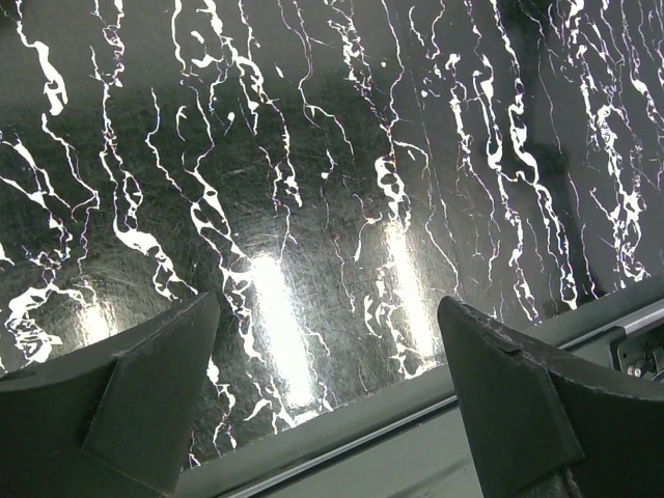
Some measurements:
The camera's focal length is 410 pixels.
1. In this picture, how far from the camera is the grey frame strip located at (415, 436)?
14.3 inches.
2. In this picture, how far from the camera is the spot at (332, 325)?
13.6 inches.
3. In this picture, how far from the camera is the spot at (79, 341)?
11.0 inches.
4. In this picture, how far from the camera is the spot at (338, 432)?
13.5 inches.
